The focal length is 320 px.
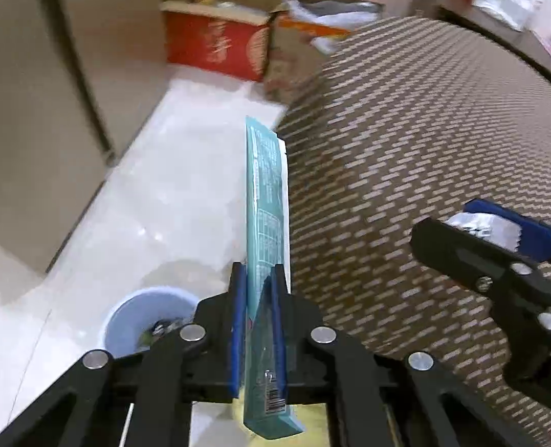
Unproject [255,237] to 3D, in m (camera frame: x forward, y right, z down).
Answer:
(0.129, -0.008, 0.006)

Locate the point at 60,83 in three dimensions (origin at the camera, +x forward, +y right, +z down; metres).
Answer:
(0.577, -0.519, -0.329)

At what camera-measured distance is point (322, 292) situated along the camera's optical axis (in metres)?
0.214

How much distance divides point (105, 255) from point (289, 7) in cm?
103.3

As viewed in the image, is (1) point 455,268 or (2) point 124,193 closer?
(1) point 455,268

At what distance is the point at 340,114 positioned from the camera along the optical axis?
0.755ft

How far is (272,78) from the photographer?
1.117 meters

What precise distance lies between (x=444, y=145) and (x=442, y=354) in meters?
0.167

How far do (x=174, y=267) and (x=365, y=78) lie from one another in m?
0.756

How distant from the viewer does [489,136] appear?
0.252 metres

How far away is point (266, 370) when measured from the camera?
10.5cm

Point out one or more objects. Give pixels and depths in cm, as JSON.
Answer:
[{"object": "long teal wrapper", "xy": [264, 207], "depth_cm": 14.0}, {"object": "floor", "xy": [133, 196], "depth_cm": 94.3}]

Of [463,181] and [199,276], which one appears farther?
[199,276]

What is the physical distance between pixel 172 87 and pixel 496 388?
1367mm

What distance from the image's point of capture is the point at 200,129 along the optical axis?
1.103 m

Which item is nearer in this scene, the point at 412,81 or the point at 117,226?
the point at 412,81

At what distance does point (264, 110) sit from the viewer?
1.189 metres

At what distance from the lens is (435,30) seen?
345 mm
